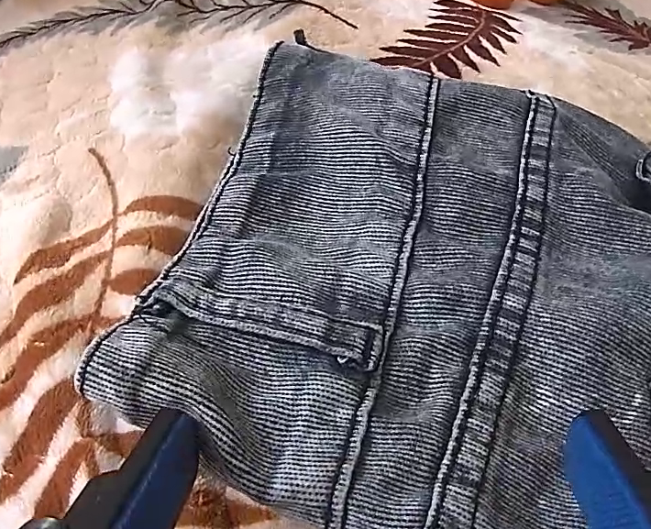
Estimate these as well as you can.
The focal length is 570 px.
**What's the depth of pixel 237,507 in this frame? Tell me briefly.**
It's 14.2cm away.

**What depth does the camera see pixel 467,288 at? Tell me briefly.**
Pixel 467,288 sits about 14.9cm away.

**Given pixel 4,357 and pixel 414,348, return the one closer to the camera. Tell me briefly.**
Looks like pixel 414,348.

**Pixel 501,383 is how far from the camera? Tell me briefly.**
13.1cm.

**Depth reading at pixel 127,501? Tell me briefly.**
Pixel 127,501 sits about 8.1cm away.

